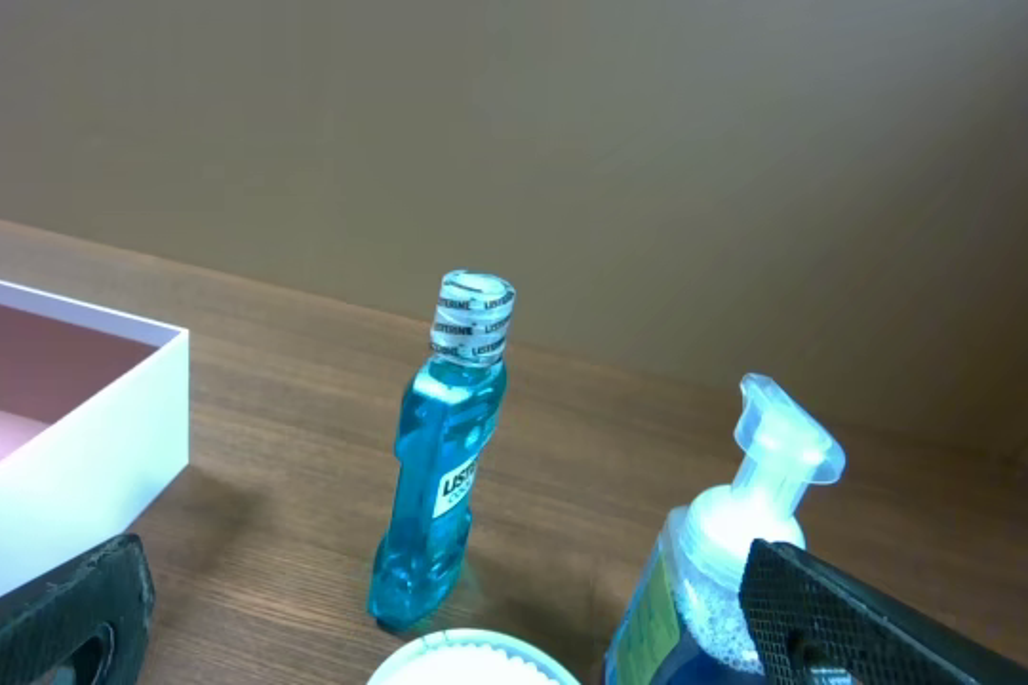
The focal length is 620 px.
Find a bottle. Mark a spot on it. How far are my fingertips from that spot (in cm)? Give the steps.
Where the fingertips would meet: pixel (461, 567), depth ≈ 9.5 cm
Bottle: pixel (457, 387), depth ≈ 25.1 cm
Forward = object depth - fingertip depth = 25.1 - 9.5 = 15.6 cm
Right of the fingertips ≈ -0.2 cm
Down from the fingertips ≈ -1.6 cm
Distance = √(forward² + right² + down²) = √(15.6² + (-0.2)² + (-1.6)²) = 15.7 cm
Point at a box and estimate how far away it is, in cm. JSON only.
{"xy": [25, 383], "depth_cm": 36.9}
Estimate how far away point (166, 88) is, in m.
0.58
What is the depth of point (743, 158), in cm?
53.2
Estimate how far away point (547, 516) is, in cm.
40.0
